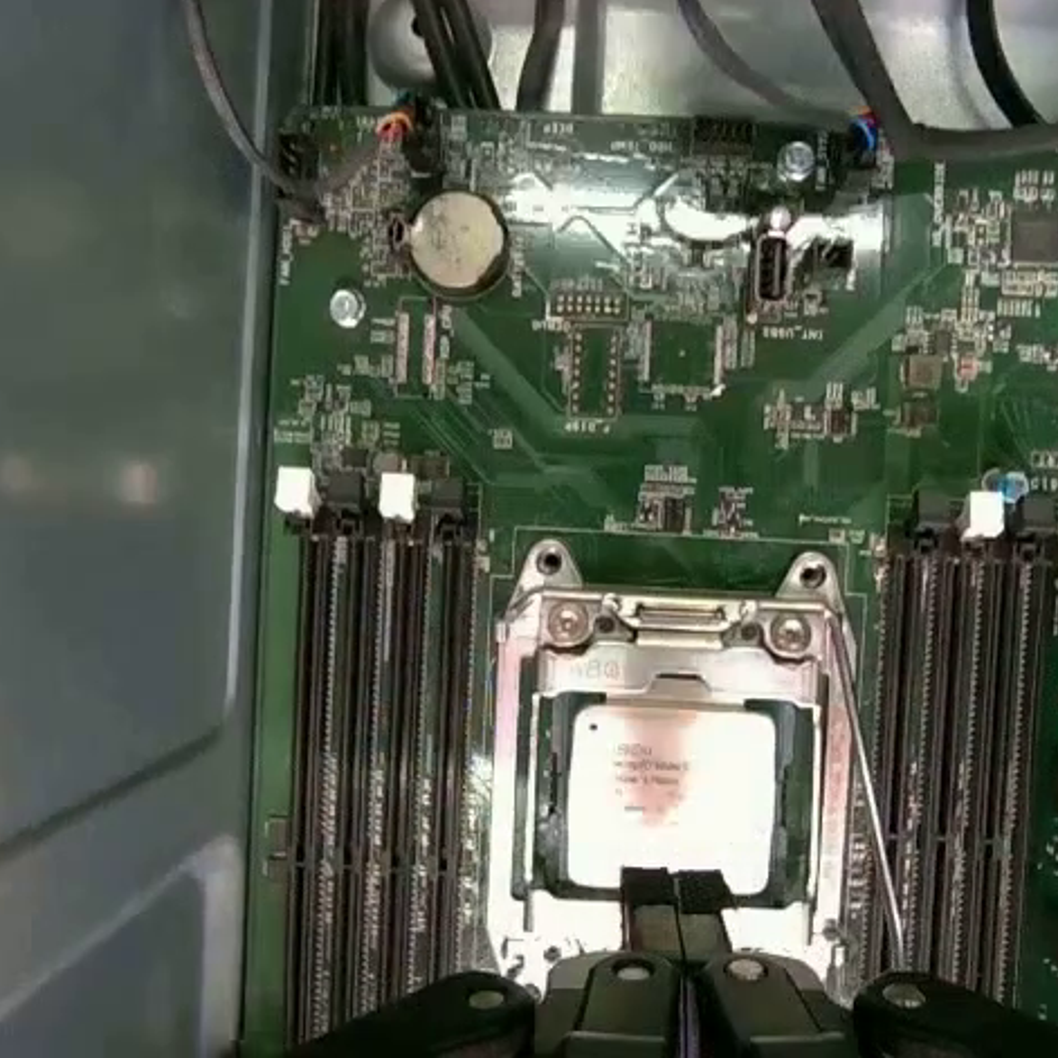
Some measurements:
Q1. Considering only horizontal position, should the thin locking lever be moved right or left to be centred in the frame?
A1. left

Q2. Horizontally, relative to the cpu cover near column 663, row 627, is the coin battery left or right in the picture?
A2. left

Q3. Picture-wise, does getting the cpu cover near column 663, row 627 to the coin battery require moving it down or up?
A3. up

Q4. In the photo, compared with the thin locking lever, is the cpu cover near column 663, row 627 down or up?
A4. up

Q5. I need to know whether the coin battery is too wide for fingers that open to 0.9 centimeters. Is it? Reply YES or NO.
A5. YES.

